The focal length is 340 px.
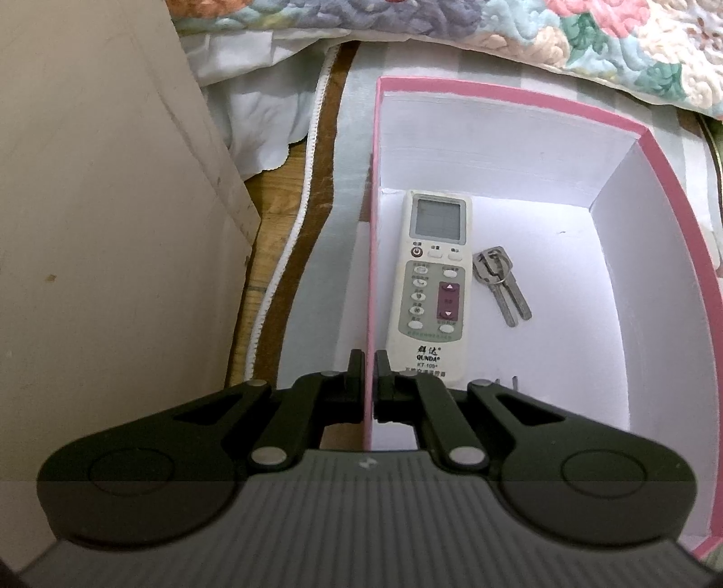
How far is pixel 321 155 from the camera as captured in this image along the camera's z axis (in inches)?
10.82

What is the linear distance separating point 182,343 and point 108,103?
0.124 meters

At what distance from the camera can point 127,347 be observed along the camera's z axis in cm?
11.5

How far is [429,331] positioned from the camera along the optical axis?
202mm

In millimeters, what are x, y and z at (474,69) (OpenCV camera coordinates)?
(96, -186, 248)

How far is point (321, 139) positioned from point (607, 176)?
9.78 inches

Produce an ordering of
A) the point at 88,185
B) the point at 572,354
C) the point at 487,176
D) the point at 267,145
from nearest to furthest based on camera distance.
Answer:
1. the point at 88,185
2. the point at 572,354
3. the point at 487,176
4. the point at 267,145

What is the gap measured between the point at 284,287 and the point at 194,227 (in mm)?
86

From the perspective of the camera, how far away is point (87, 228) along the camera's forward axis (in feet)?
0.293

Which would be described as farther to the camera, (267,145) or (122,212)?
(267,145)

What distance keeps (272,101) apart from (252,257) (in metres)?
0.129

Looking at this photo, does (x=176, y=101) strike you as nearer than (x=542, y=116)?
Yes

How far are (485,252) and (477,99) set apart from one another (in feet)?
0.351

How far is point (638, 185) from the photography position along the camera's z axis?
0.604ft

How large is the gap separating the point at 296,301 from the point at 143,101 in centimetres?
16.2

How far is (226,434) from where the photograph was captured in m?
0.063

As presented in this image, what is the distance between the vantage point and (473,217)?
0.254 metres

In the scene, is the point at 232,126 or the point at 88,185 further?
the point at 232,126

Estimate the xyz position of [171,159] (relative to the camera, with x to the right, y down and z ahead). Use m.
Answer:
(-0.094, -0.057, 0.136)

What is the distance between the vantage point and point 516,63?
0.243 m

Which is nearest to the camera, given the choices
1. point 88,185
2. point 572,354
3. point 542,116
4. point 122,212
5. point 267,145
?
point 88,185

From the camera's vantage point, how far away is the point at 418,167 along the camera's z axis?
24.0 cm

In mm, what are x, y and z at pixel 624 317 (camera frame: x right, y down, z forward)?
(204, 31, 208)
